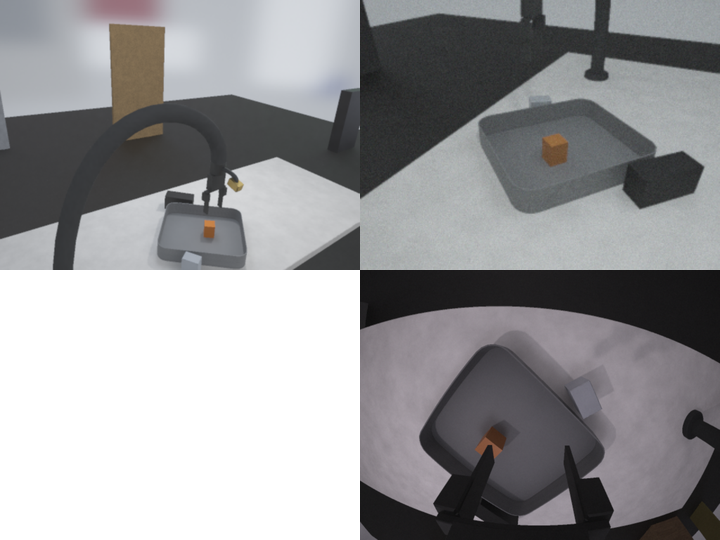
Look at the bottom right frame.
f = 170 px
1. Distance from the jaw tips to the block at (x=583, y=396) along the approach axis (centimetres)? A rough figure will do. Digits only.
14
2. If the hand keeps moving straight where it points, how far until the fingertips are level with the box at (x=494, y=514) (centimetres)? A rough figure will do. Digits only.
13
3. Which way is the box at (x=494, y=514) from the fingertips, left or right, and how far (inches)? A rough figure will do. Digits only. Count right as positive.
-4
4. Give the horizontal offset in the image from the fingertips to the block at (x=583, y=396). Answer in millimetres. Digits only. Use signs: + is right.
+82
